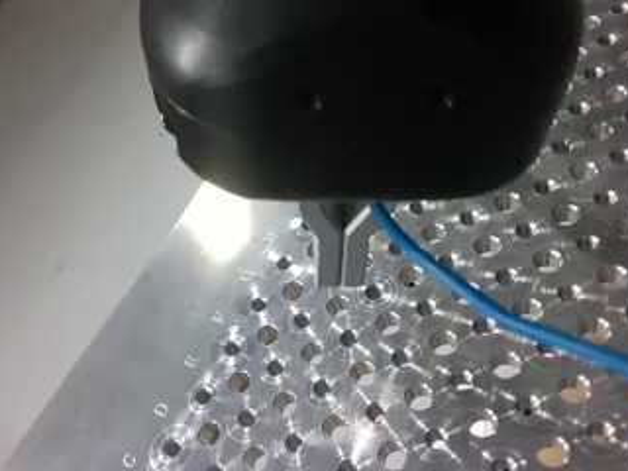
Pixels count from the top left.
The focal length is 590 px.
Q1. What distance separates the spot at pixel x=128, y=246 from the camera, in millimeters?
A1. 1257 mm, roughly.

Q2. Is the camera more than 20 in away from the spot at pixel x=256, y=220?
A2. no

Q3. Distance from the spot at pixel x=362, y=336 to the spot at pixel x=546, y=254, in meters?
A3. Best guess: 0.069 m.

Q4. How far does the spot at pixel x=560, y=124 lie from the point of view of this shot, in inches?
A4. Roughly 9.3 in from the viewpoint.

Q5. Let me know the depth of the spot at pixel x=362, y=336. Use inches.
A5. Depth: 8.2 in.

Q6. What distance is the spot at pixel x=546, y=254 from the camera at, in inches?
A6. Approximately 8.1 in.

